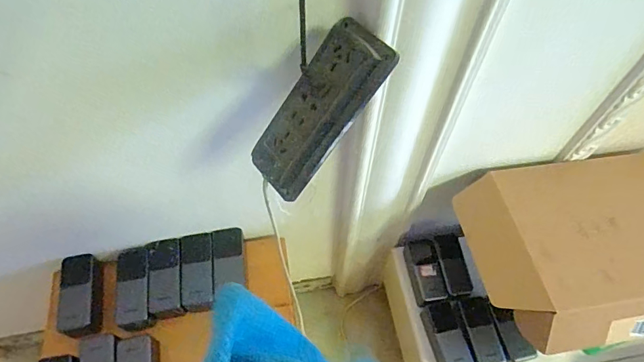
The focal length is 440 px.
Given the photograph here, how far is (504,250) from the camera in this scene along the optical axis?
0.702 meters

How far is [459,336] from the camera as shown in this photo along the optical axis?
83.4 cm

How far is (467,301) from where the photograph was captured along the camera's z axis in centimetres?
85.7

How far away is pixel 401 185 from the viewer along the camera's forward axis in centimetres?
74.8

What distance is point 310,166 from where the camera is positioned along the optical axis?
456mm

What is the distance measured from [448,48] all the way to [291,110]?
19.0 centimetres

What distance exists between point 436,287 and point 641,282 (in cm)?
33.8

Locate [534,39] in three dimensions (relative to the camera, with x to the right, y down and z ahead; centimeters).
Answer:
(29.9, -20.0, 62.7)

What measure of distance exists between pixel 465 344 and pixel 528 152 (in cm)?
37.6

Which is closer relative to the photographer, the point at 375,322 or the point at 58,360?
the point at 58,360

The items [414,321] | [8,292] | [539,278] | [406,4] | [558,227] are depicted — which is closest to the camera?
[406,4]

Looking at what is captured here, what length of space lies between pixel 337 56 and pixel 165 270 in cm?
52.0

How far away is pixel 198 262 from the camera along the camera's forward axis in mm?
765

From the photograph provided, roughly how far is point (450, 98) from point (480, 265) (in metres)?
0.302

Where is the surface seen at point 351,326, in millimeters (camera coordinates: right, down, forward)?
(80, 394, 1171)

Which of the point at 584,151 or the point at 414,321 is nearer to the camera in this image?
the point at 584,151

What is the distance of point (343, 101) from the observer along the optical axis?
0.426 meters

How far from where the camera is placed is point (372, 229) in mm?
872

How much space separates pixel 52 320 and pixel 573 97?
918 mm

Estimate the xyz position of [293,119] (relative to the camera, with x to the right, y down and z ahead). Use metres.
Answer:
(-0.030, -0.063, 0.448)

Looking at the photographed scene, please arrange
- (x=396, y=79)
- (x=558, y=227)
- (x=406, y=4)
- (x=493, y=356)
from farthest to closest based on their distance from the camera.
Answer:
(x=493, y=356), (x=558, y=227), (x=396, y=79), (x=406, y=4)

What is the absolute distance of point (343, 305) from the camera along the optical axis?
3.944 feet

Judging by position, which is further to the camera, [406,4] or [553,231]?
[553,231]
